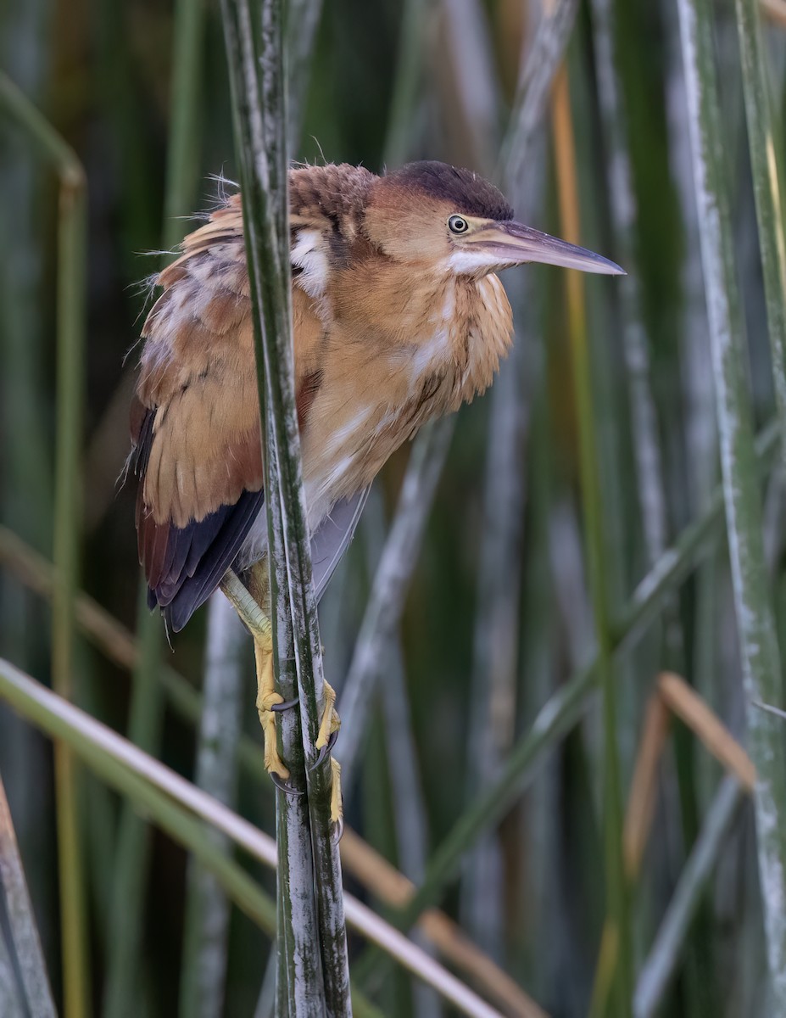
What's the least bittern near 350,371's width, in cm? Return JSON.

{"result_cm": 9.1}

